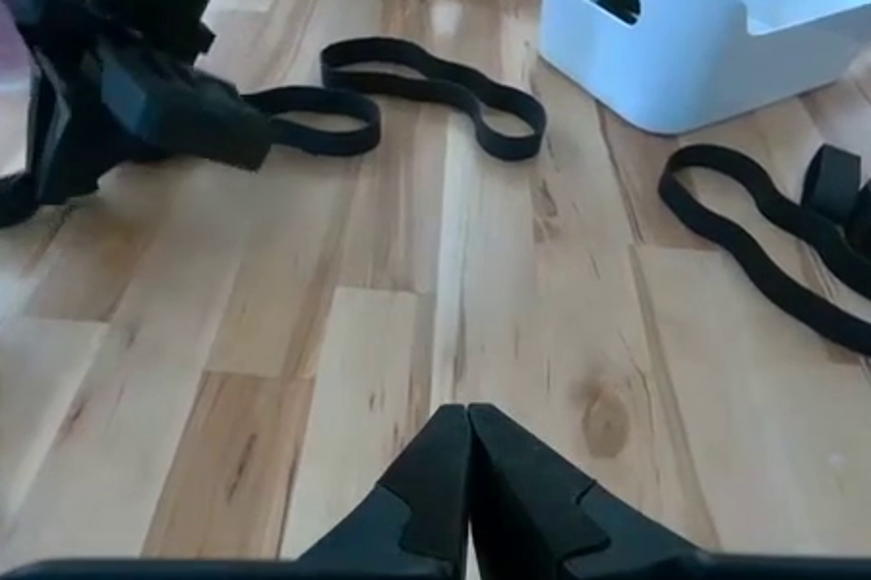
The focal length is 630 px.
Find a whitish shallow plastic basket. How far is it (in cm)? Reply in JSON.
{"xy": [740, 39], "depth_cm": 31.5}
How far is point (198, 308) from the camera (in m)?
0.261
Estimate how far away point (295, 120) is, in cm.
34.8
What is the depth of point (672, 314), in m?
0.270
